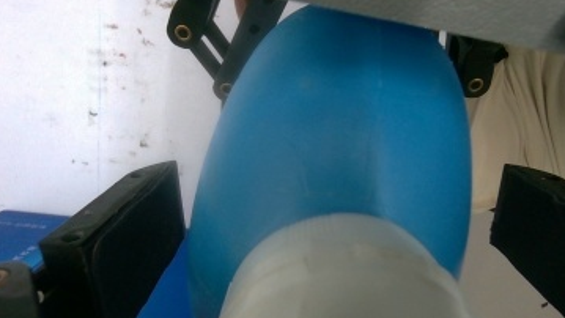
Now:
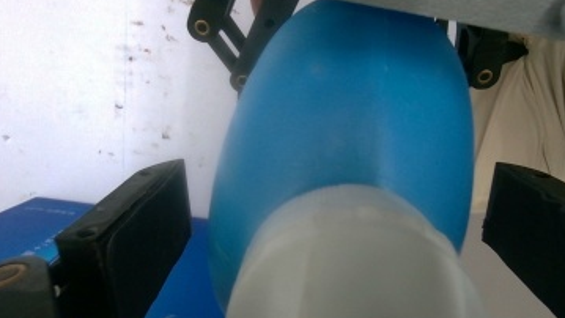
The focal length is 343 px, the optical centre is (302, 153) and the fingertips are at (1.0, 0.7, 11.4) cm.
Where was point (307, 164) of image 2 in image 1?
[295, 190]
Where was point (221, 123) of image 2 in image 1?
[202, 130]
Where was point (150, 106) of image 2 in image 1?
[126, 113]
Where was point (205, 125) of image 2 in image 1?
[186, 132]
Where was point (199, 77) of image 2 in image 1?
[179, 83]
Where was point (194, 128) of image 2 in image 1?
[174, 135]
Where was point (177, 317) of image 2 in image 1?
out of view
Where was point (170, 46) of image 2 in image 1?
[147, 50]
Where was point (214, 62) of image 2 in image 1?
[196, 67]
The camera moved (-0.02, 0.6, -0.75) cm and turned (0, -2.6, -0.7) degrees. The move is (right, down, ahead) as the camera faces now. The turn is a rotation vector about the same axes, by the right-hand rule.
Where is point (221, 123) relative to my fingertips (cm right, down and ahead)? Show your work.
Same point in image 1: (202, 130)
Lens distortion: small
With the camera's turn undone = (202, 130) rotated by (0, 2.6, 0.7) degrees = (219, 129)
Shift in y = 129 − 123 = 6 px, too small to triangulate
Estimated depth ≈ 32.3 cm
Right of the camera = (x − centre x) × depth / focal length = (221 − 302) × 32.3 / 343 = -7.6 cm
Down from the camera = (y − centre y) × depth / focal length = (123 − 153) × 32.3 / 343 = -2.8 cm
From the fingertips = (right, down, depth) − fingertips = (-7.6, -2.8, 32.3) − (1.0, 0.7, 11.4) = (-8.6, -3.5, 20.9) cm
Would closing now pinch that exact spot? no
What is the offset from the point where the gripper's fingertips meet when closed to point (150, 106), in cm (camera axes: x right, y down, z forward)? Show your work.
Same point in image 1: (126, 113)
Lens distortion: small
With the camera's turn undone = (126, 113) rotated by (0, 2.6, 0.7) degrees = (146, 112)
Shift in y = 112 − 106 = 6 px, too small to triangulate
Estimated depth ≈ 31.9 cm
Right of the camera ≈ -14.3 cm
Down from the camera ≈ -4.4 cm
From the fingertips = (right, down, depth) − fingertips = (-14.3, -4.4, 31.9) − (1.0, 0.7, 11.4) = (-15.3, -5.1, 20.5) cm
Would closing now pinch that exact spot? no
